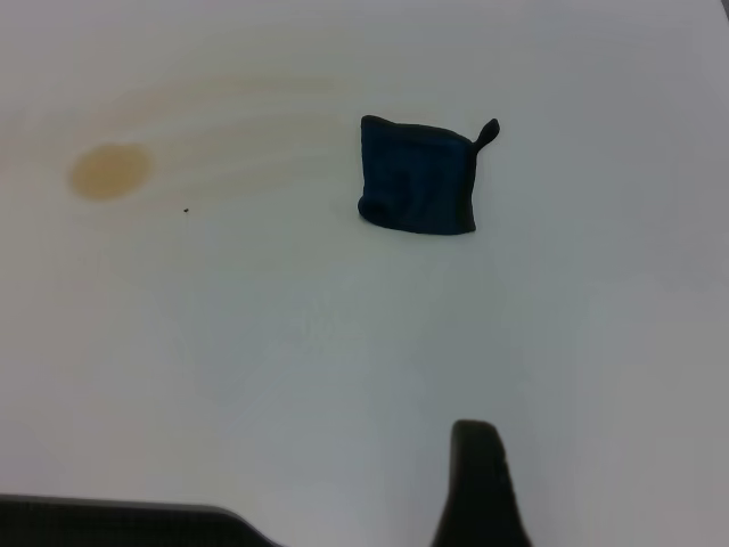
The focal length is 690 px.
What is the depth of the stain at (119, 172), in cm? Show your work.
Real span ≈ 7.0 cm
Edge pixels: (71, 172), (150, 172)
Apparent span = 150 - 71 = 79 px
Depth = focal length × real span / apparent span = 690 × 7.0 / 79 = 61.1 cm
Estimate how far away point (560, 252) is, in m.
0.57
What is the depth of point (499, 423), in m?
0.49
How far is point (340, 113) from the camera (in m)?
0.65
